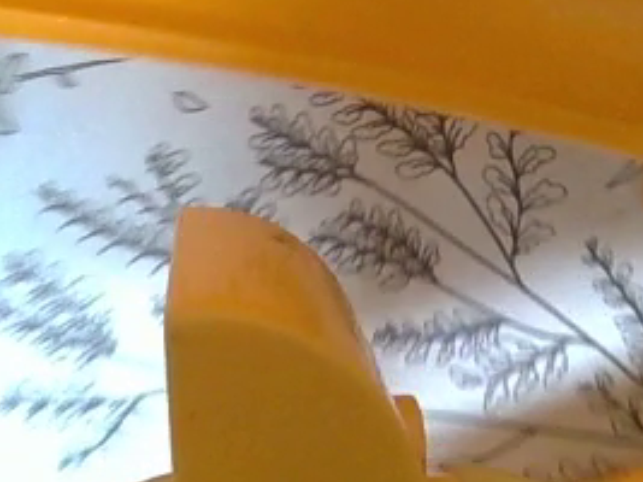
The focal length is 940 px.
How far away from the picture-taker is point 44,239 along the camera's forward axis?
133 millimetres

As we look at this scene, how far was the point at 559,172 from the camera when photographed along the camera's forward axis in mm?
125

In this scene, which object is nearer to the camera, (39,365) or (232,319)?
(232,319)

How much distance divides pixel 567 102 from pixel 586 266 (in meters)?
0.043

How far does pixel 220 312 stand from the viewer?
6.8 cm

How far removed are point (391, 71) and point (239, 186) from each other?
0.140 feet

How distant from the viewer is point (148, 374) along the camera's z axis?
0.447 feet

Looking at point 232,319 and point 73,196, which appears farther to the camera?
point 73,196

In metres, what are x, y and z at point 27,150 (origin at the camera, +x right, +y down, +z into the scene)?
(-0.041, -0.013, 0.130)

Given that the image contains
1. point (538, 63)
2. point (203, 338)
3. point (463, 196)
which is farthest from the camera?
point (463, 196)

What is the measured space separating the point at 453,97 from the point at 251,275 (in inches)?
1.18

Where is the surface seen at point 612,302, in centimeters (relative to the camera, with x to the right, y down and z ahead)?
(3.9, 0.8, 12.9)

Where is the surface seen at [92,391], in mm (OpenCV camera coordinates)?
(-33, 21, 137)

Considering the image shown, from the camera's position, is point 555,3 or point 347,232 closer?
point 555,3

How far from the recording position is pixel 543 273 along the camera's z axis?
12.9 cm

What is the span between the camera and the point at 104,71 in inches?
4.98

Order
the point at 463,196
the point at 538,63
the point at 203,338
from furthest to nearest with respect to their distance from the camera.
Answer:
the point at 463,196 > the point at 538,63 > the point at 203,338

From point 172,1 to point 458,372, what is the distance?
68mm

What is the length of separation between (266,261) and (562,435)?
0.070 metres

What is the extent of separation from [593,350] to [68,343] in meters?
0.074

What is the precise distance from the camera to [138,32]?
9.1 centimetres

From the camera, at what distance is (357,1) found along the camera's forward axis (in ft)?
0.284

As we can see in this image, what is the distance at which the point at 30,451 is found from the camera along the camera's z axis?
5.53 inches
